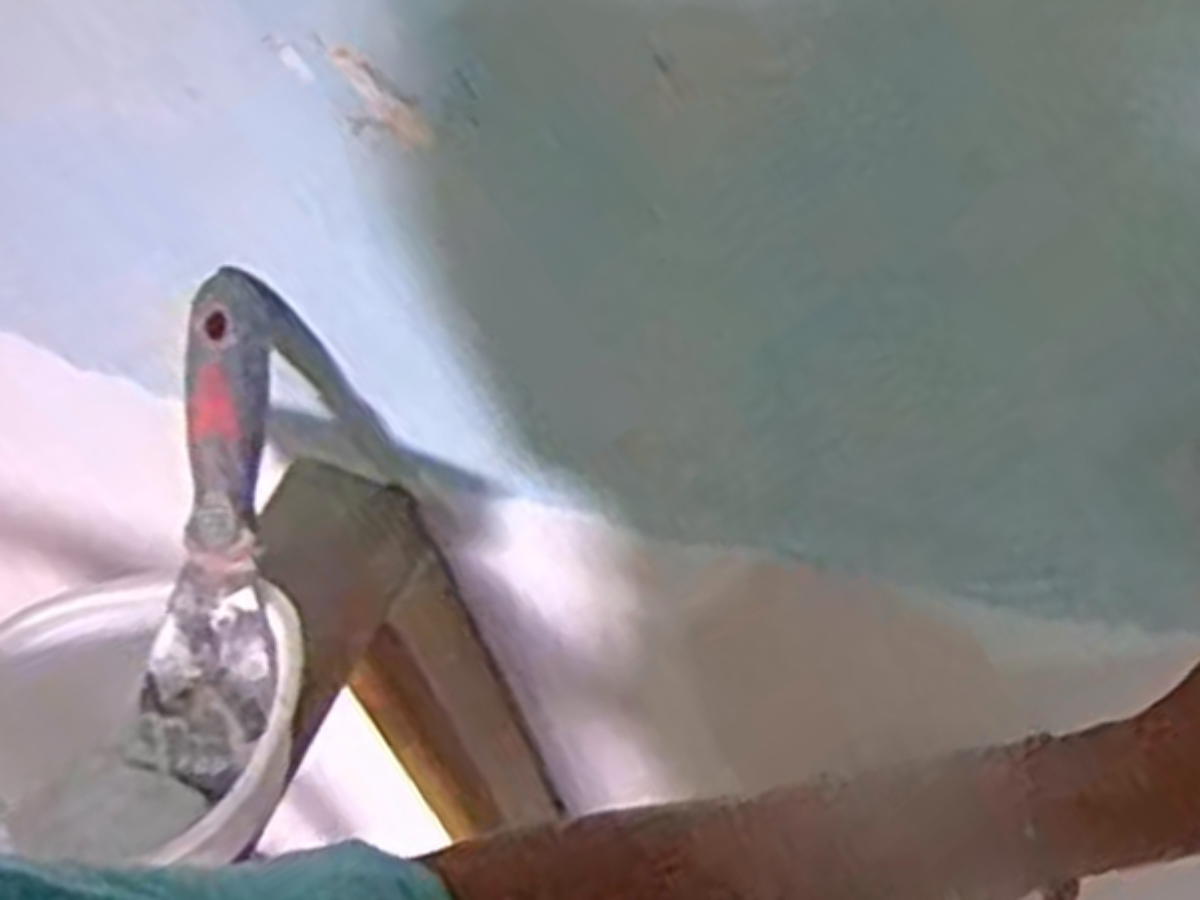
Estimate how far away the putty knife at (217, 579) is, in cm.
57.7
